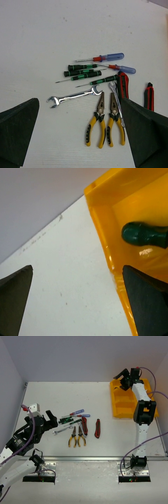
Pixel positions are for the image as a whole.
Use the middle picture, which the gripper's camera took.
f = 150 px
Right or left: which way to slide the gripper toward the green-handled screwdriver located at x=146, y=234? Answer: Right, judging by the image.
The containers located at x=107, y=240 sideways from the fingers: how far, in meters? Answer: For the containers located at x=107, y=240: 0.045 m to the right.
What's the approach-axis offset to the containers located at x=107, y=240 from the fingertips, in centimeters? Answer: Looks like 7.0 cm.
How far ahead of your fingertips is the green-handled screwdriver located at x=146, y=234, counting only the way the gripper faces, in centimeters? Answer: About 5.2 cm, forward only.
